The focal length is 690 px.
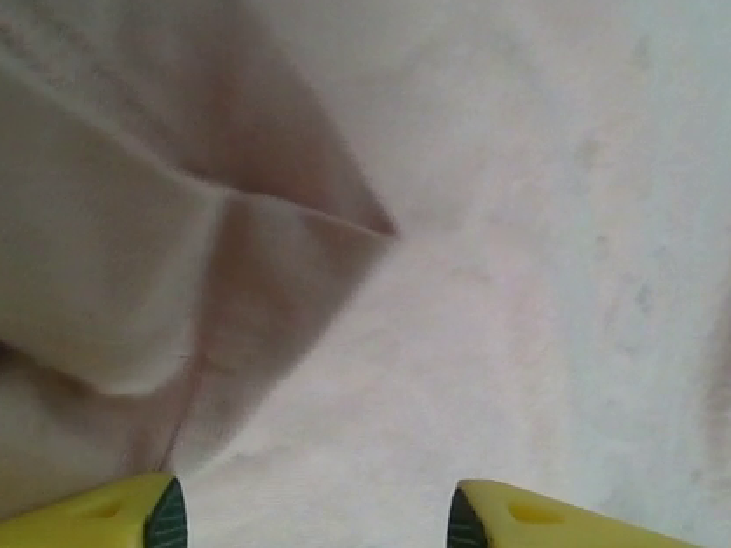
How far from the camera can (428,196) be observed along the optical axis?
14.8 cm

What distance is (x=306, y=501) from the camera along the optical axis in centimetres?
14.7

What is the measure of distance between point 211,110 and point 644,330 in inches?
8.07

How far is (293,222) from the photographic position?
0.12 m

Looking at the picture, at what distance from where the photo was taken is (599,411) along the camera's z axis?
249 millimetres

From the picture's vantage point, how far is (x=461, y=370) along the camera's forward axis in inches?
6.98

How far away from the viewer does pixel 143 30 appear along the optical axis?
0.307ft

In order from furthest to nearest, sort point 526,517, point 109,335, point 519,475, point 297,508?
1. point 519,475
2. point 297,508
3. point 109,335
4. point 526,517

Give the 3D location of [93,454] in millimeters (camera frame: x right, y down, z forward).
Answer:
(-43, 29, 106)

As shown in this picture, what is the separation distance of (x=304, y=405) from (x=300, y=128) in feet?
0.18

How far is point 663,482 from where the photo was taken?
325 mm

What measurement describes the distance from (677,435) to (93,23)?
311 millimetres

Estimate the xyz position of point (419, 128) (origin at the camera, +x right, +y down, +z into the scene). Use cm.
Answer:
(1.1, -3.0, 14.0)

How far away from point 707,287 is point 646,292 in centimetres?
6.3

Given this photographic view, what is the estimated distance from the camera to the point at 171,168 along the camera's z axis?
0.10m

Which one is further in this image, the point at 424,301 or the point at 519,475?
the point at 519,475

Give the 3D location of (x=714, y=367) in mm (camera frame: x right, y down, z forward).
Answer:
(161, 43, 330)

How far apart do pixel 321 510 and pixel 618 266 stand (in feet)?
0.43

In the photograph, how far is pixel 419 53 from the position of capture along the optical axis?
13.5 cm

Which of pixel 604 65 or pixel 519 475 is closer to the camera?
pixel 604 65

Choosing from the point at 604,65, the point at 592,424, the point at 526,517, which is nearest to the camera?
the point at 526,517

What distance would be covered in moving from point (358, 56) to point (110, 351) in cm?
6.7
